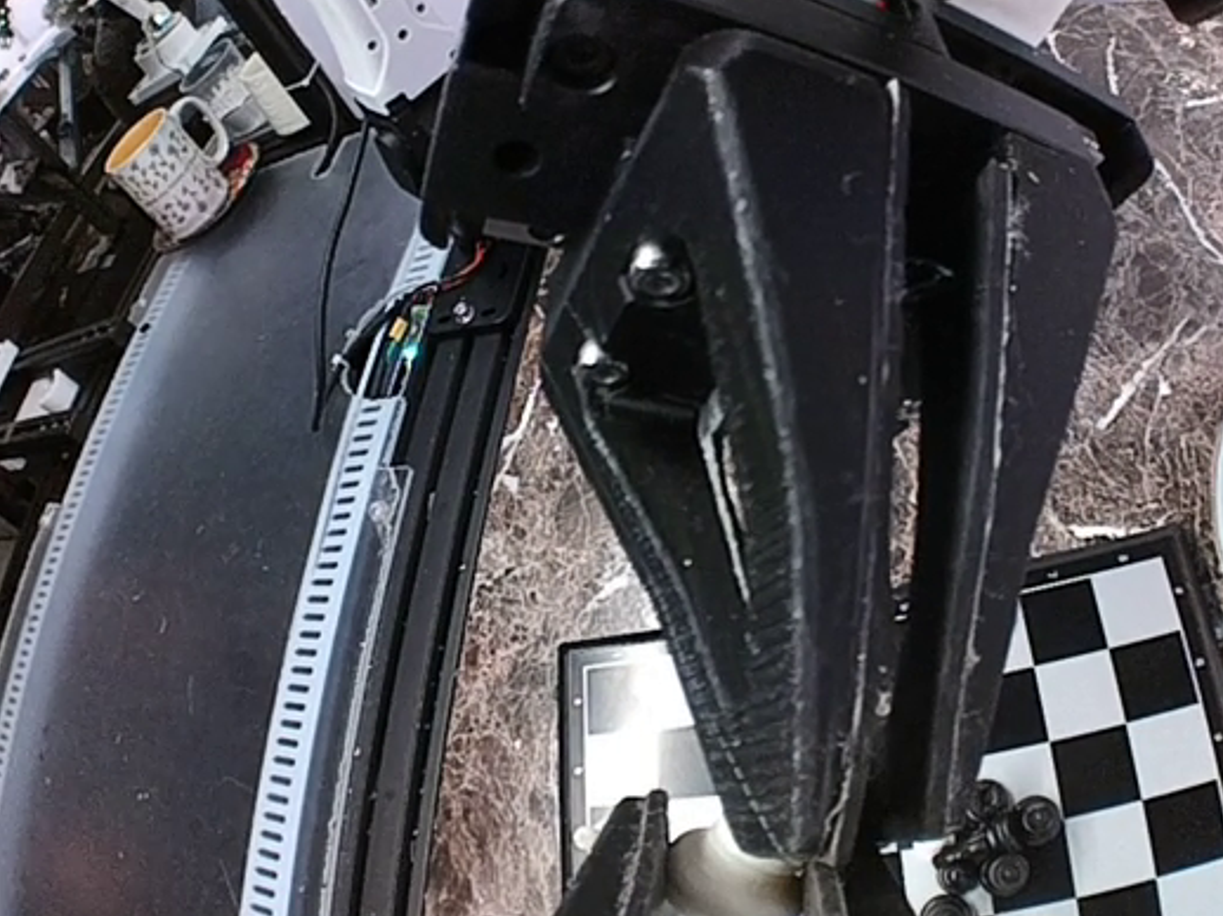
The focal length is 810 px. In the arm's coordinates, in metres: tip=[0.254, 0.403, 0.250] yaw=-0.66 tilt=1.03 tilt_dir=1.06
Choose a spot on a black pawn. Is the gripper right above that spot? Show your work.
Black pawn: at (945, 914)
Where the gripper would land: (734, 830)
Gap right in the picture ≈ 0.025 m
Gap up in the picture ≈ -0.025 m
Picture right, in the arm's axes = (cos(yaw), sin(yaw)) = (cos(-0.66), sin(-0.66)) = (0.790, -0.613)
Picture up, in the arm's axes = (-sin(yaw), cos(yaw)) = (0.613, 0.790)
Move = gap right × picture right + gap up × picture up = 0.025 × (0.790, -0.613) + (-0.025) × (0.613, 0.790) = (0.004, -0.035) m
New position = tip + move = (0.254, 0.403) + (0.004, -0.035) = (0.258, 0.368) m
Length of the move = √(0.004² + (-0.035)²) = 0.035 m
Lined up (within 0.02 m)? 0.035 ≥ 0.02, so no
